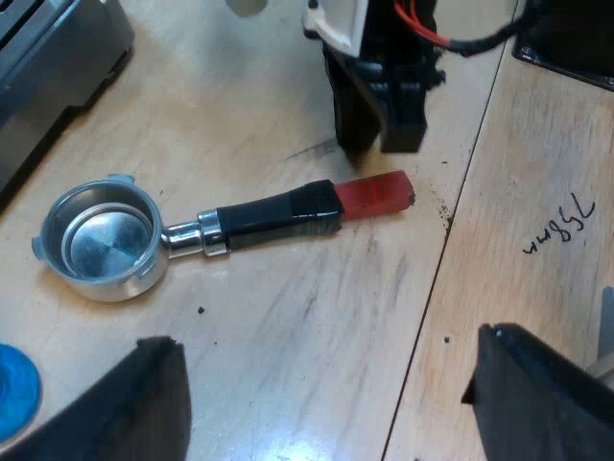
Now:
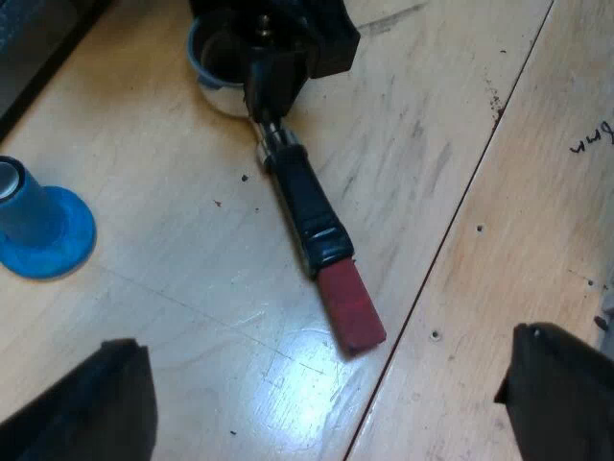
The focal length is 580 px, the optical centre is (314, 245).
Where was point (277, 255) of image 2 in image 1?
[241, 392]
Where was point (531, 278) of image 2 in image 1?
hidden
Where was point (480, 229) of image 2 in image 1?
[447, 340]
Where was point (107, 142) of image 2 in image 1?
[53, 288]
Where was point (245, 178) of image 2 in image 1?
[201, 310]
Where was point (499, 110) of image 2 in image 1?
[448, 219]
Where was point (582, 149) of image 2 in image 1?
[535, 249]
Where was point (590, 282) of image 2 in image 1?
hidden
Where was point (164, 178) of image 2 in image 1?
[115, 320]
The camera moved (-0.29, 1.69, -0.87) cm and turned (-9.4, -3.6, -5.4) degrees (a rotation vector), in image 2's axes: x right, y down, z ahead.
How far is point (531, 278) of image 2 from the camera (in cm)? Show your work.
Same point in image 1: hidden, so can't triangulate
Estimated depth: about 33.3 cm
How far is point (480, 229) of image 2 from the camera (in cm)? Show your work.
Same point in image 1: (447, 340)
Lens distortion: small
Corrected for the turn = (447, 340) rotated by (9.4, 3.6, 5.4) degrees = (479, 259)
Shift in y = 259 - 229 = 30 px
Pixels from centre = 259 - 245 = 14 px
Depth = (focal length * move down - pixels from centre * move ahead) / shift = (580 * 1.69 - 14 * (-0.87)) / 30 = (980.2 - (-12.18)) / 30 = 992.38 / 30 = 33.1 cm
